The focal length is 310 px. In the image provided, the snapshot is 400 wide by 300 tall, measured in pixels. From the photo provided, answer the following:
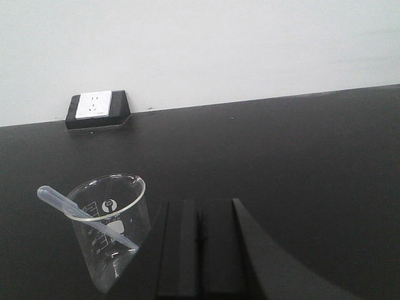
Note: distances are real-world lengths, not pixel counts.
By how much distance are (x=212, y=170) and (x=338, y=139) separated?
0.23 m

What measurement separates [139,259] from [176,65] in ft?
2.46

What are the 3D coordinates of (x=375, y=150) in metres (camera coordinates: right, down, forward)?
(0.278, 0.018, 0.495)

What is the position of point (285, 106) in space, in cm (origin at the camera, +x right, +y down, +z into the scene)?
(20.5, -7.9, 73.7)

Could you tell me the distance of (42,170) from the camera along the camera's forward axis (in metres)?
0.59

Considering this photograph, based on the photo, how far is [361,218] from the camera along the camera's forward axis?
0.36m

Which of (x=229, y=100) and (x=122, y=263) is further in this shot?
(x=229, y=100)

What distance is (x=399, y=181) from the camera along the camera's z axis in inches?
16.24

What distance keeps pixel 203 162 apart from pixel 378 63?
547 mm

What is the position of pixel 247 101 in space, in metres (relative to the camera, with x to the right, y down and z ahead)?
(0.126, -0.101, 0.812)

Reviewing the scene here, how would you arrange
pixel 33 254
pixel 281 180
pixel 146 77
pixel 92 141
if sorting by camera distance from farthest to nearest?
pixel 146 77 → pixel 92 141 → pixel 281 180 → pixel 33 254

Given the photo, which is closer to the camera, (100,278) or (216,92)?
(100,278)

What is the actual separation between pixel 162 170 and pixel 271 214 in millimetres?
212

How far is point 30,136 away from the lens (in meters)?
0.78

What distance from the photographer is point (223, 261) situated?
0.280ft

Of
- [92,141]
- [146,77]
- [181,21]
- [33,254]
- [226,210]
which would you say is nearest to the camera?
[226,210]

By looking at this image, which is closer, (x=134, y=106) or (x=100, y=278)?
(x=100, y=278)

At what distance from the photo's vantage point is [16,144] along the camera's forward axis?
74.0 cm

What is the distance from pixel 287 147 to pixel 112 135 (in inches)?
15.44

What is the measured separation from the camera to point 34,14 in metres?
0.76

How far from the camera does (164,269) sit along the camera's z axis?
0.253ft

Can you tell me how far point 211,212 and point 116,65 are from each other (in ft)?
2.50

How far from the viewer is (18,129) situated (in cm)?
84.2
